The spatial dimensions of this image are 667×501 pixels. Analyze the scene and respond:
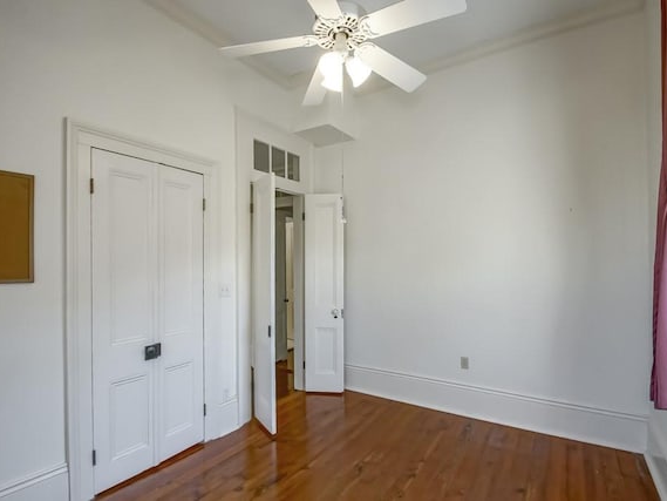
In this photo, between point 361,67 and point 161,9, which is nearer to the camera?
point 361,67

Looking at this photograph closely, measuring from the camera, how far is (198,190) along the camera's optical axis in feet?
9.67

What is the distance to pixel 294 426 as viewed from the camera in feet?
10.5

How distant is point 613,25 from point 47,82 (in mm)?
3970

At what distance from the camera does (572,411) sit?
114 inches

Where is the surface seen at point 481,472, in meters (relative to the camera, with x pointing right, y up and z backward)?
(1.02, -1.53, -2.46)

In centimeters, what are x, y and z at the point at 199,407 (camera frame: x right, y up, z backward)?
(-107, -126, -293)

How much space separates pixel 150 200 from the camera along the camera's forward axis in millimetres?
2610

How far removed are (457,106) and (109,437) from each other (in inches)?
152

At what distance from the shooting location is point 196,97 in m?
2.96

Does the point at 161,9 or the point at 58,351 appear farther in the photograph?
the point at 161,9

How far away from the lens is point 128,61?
8.23 ft

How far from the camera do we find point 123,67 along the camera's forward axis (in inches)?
97.8

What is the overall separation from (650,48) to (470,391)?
121 inches

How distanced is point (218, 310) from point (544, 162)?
305cm

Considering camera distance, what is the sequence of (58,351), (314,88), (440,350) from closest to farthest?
1. (58,351)
2. (314,88)
3. (440,350)

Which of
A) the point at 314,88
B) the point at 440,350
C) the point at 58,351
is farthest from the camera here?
the point at 440,350

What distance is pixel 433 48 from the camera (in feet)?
10.9

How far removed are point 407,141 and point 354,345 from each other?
90.8 inches

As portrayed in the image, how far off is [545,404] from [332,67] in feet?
10.2

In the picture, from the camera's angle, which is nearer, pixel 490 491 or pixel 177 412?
pixel 490 491

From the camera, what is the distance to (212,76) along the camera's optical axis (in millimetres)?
3085

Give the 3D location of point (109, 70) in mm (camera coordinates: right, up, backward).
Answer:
(-1462, 1173, -2406)
